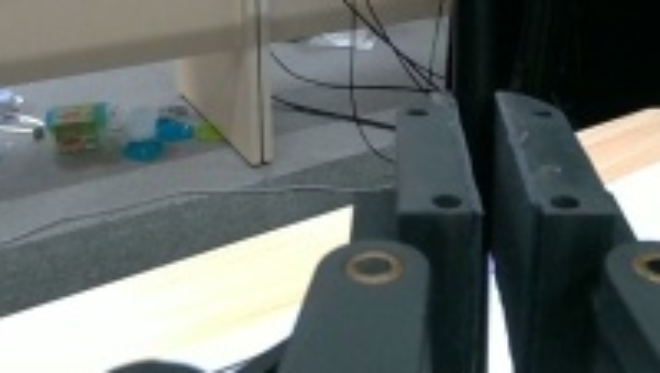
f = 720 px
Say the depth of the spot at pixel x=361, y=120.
around 2.07 m
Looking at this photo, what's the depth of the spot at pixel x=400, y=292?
around 0.07 m
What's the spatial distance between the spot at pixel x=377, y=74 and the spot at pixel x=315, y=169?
around 0.48 m
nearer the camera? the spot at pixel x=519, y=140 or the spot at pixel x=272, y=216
the spot at pixel x=519, y=140
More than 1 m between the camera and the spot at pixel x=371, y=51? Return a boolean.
true
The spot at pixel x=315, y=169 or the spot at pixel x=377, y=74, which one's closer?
the spot at pixel x=315, y=169
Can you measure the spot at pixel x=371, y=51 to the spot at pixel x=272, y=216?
around 0.72 m
